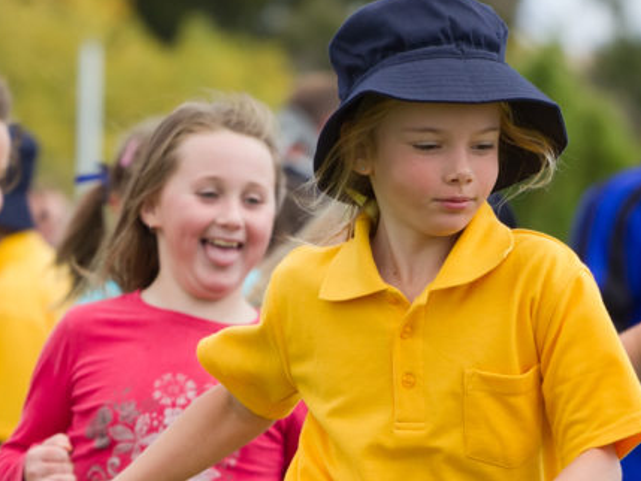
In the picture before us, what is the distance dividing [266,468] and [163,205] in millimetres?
697

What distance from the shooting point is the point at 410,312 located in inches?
246

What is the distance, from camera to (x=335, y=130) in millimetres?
6409

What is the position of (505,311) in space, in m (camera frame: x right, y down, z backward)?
(0.32, 0.12, -6.28)

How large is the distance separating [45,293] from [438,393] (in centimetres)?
560

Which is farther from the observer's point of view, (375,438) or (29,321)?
(29,321)

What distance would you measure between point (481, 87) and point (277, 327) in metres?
0.78

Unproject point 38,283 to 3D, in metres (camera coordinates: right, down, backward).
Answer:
(-0.90, 0.14, -11.67)

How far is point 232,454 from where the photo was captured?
7.37 metres

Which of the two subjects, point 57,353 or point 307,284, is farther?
point 57,353

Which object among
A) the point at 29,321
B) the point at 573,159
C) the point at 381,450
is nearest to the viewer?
the point at 381,450

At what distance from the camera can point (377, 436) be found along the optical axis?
6232 mm

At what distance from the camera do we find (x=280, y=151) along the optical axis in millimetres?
8934

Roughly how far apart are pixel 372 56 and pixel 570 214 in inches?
944

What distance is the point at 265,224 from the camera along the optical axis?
842 cm

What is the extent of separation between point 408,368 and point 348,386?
0.17 m

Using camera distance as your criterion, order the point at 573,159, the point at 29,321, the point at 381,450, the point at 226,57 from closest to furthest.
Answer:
the point at 381,450
the point at 573,159
the point at 29,321
the point at 226,57

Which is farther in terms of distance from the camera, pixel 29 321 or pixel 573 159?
pixel 29 321

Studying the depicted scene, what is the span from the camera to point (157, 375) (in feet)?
26.0

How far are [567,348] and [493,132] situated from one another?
1.45 ft

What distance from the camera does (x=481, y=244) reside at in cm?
636

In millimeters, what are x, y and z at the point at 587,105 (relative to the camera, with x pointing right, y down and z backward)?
(2501, -1267, -33849)

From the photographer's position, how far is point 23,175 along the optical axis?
38.5 feet
